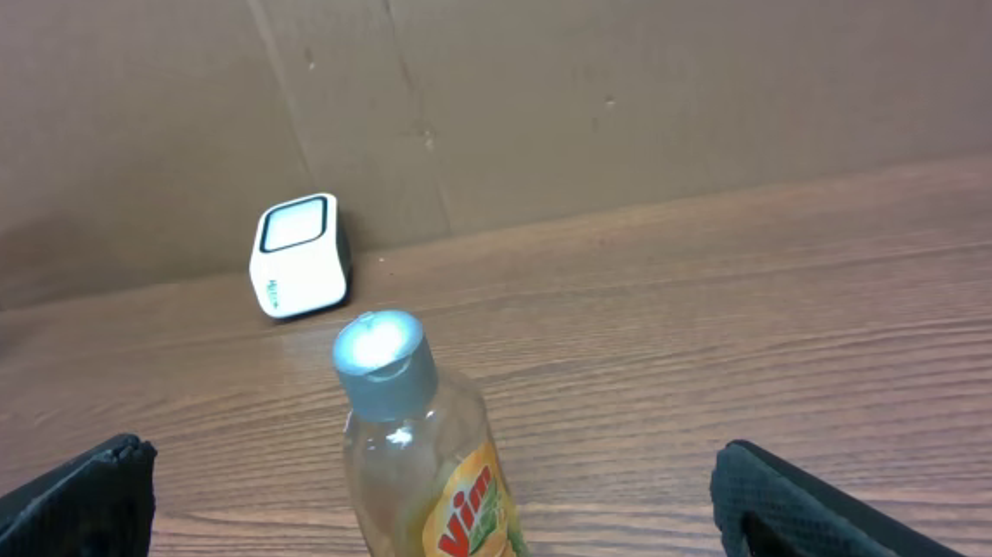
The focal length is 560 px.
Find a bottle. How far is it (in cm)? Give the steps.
Pixel: (425, 476)
Endpoints: (347, 473), (489, 430)
Apparent size = √((489 - 347)² + (473 - 430)²) = 148 px
Actual size ≈ 5.2 cm
Depth = focal length · actual size / apparent size = 560 · 5.2 / 148 = 19.7 cm
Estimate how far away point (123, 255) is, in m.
0.778
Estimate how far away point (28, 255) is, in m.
0.817
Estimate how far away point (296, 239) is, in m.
0.564
